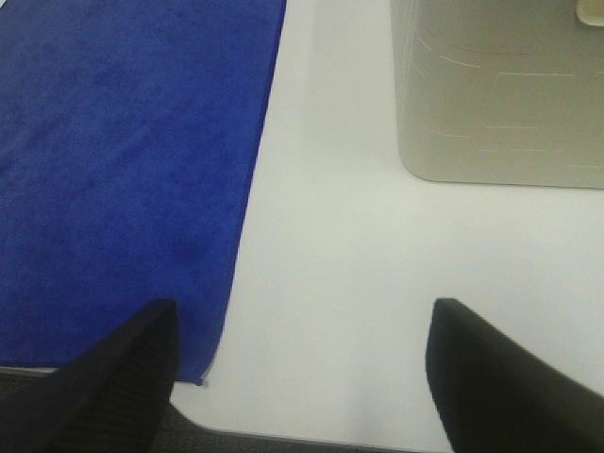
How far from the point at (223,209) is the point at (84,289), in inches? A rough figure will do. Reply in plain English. A string stretched from the point at (84,289) to the point at (223,209) would measure 5in.
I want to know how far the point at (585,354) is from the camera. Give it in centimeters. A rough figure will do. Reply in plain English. From the lens, the point at (585,354) is about 32cm away.
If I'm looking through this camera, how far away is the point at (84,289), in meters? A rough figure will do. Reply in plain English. The camera is separated from the point at (84,289) by 0.35m.
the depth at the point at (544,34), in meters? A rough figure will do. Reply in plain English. Seen from the camera, the point at (544,34) lies at a depth of 0.27m.
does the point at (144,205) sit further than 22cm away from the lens yes
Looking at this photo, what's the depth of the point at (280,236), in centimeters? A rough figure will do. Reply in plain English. The point at (280,236) lies at roughly 37cm from the camera.
